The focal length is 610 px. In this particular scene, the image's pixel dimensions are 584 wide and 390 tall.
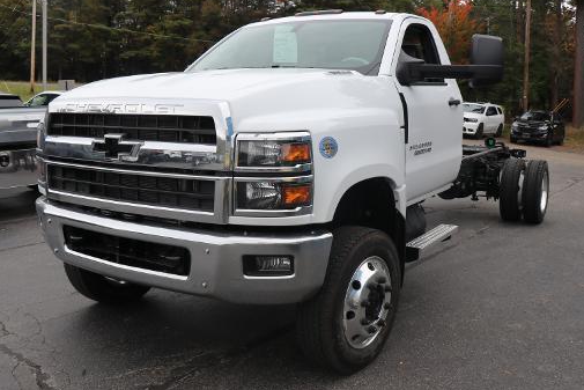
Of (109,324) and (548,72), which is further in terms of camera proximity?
(548,72)

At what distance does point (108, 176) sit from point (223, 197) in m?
0.85

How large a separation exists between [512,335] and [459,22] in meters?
40.8

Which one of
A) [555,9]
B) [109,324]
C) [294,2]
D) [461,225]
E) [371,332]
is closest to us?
[371,332]

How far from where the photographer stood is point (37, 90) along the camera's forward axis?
1861 inches

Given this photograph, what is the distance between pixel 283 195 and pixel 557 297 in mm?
3213

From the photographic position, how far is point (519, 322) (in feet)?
14.8

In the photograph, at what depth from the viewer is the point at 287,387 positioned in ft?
11.4

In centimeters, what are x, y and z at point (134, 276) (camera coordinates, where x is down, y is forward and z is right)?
(43, 334, -84)

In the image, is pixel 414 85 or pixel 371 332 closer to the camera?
pixel 371 332

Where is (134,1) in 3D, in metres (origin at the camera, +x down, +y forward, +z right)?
(-21.93, 69.61, -17.84)

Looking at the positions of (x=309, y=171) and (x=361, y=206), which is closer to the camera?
(x=309, y=171)

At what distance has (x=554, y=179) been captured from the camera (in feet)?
45.3

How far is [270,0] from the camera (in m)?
62.5

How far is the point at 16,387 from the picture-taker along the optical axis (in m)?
3.54

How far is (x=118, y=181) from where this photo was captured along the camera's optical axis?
3.43 meters

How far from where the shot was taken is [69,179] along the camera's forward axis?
3704 mm

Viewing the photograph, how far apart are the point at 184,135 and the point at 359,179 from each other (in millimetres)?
996

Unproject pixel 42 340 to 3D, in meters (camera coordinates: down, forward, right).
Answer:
(0.98, 4.21, -1.68)

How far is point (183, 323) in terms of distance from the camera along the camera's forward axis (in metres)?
4.47

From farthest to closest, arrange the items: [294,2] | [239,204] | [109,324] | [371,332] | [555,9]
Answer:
[294,2], [555,9], [109,324], [371,332], [239,204]

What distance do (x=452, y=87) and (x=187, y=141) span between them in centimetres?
302

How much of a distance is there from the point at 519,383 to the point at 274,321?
5.70 feet
